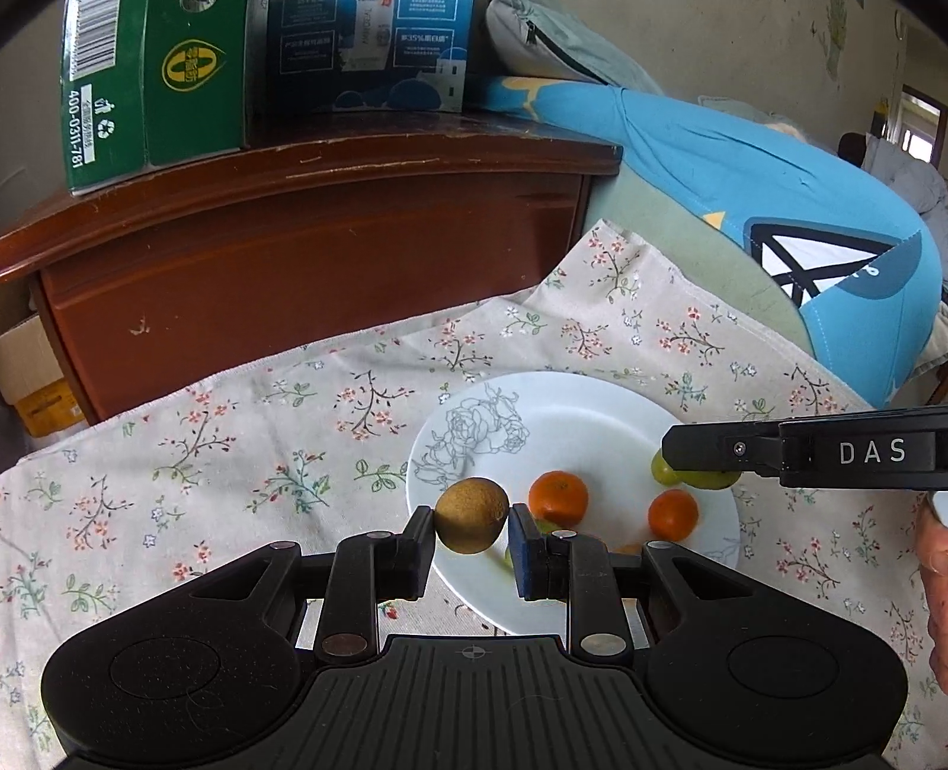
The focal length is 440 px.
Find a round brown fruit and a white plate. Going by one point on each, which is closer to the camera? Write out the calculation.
Round brown fruit: at (473, 513), depth ≈ 13.9 cm
White plate: at (568, 409), depth ≈ 30.4 cm
Compare the depths: 13.9 < 30.4
Closer to the camera: round brown fruit
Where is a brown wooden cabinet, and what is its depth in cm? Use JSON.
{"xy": [307, 249], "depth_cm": 26.5}
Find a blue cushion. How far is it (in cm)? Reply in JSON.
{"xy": [800, 195], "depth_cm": 21.5}
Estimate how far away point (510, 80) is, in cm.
42.2
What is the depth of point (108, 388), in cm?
23.1
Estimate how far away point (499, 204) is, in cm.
32.4
